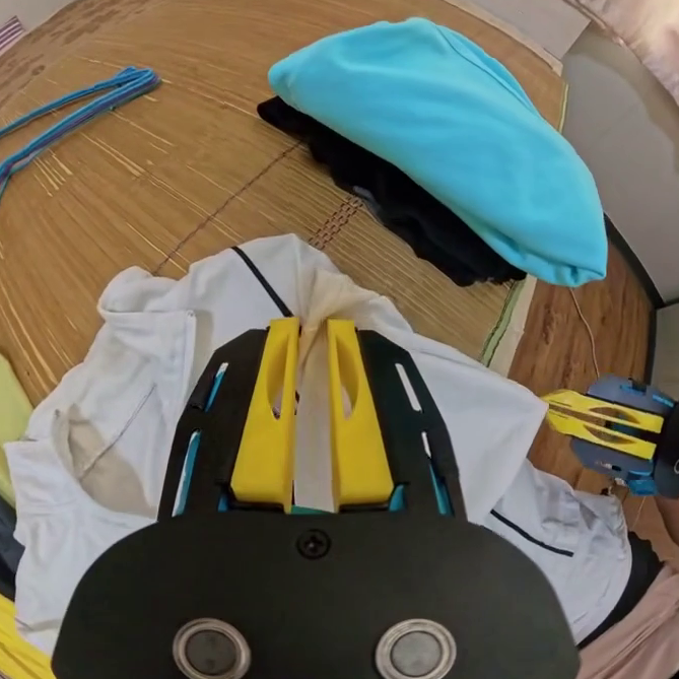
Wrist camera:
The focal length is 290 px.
Depth check: which is nearer the camera, the spot at pixel (378, 110) or the spot at pixel (454, 337)?
Answer:
the spot at pixel (378, 110)
how far away is the spot at pixel (461, 346) from the camera in this shot
Give it in centimetres. Roughly is fine. Say it as you would aloud.
Answer:
twenty-four centimetres
Tell me which of the spot at pixel (198, 187) and the spot at pixel (535, 180) sits nearer to the lens.
Answer:
the spot at pixel (535, 180)
Please identify which of the spot at pixel (562, 224) and the spot at pixel (407, 79) is nearest the camera.
Answer:
the spot at pixel (407, 79)
For the log: distance between the spot at pixel (454, 337) and the spot at pixel (535, 180) in centimetres? Roughly is fine. Say it as you would aloud.
Answer:
fourteen centimetres
The spot at pixel (378, 110) to the spot at pixel (407, 79), how far in centimetres? Roughly is fine. Say it as you would aloud.
Answer:
three centimetres
